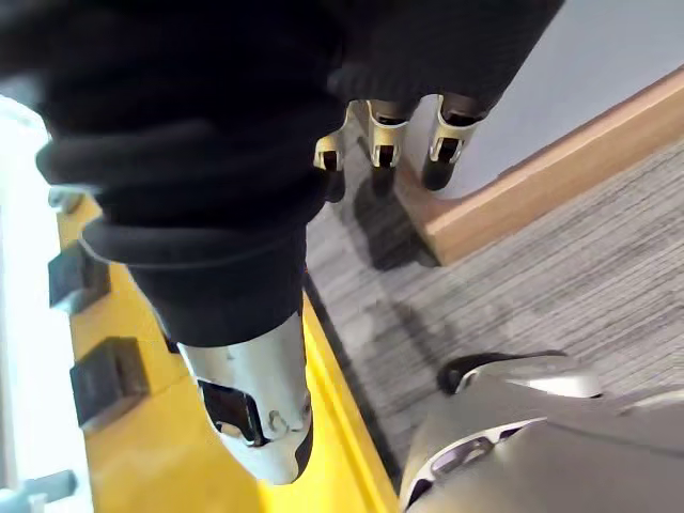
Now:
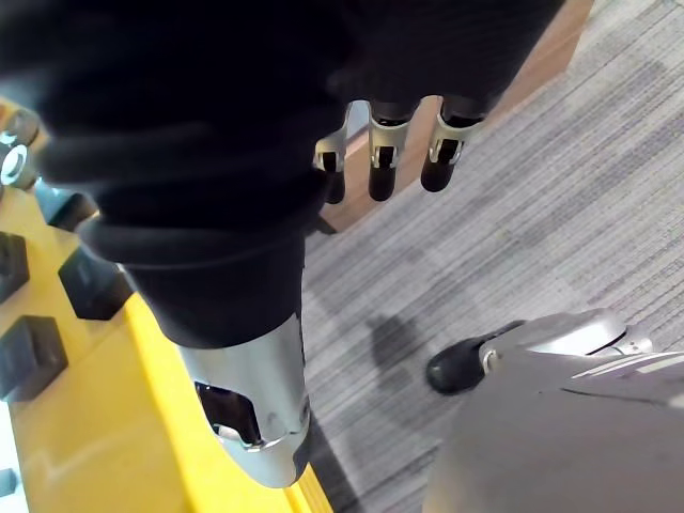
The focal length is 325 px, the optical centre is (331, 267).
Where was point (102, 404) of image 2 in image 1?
[185, 444]
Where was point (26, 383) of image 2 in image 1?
[106, 411]
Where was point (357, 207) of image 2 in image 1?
[476, 241]
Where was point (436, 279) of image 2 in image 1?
[574, 338]
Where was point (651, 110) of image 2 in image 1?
out of view
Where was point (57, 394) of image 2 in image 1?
[135, 422]
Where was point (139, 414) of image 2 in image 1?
[229, 465]
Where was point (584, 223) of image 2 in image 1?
out of view
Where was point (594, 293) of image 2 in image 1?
out of view
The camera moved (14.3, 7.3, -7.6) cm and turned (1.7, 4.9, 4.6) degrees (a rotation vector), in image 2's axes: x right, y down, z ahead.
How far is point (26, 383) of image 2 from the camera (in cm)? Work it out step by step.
In image 1: (106, 411)
Lens distortion: small
With the camera's turn undone = (106, 411) rotated by (-1.7, -4.9, -4.6) degrees = (72, 453)
Parallax in y = 453 − 383 = 70 px
Pixels from centre = 453 − 267 = 186 px
Depth = (focal length × move down − pixels from centre × move ahead) / parallax = (325 × 7.3 − 186 × (-7.6)) / 70 = (2372.5 − (-1413.6)) / 70 = 3786.1 / 70 = 54.1 cm
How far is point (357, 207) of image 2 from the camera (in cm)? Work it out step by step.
In image 1: (476, 241)
Lens distortion: small
With the camera's turn undone = (476, 241) rotated by (-1.7, -4.9, -4.6) degrees = (442, 241)
Parallax in x = 442 − 357 = 85 px
Pixels from centre = 442 − 331 = 111 px
Depth = (focal length × move right − pixels from centre × move ahead) / parallax = (325 × 14.3 − 111 × (-7.6)) / 85 = (4647.5 − (-843.6)) / 85 = 5491.1 / 85 = 64.6 cm
